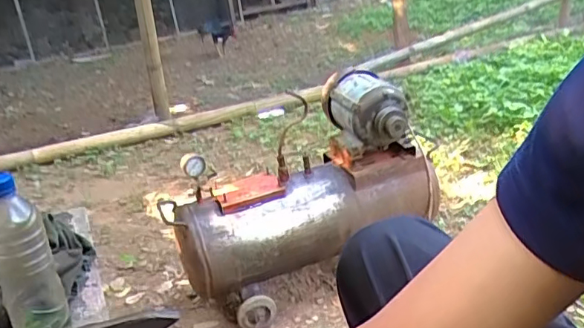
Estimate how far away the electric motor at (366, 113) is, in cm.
134.5
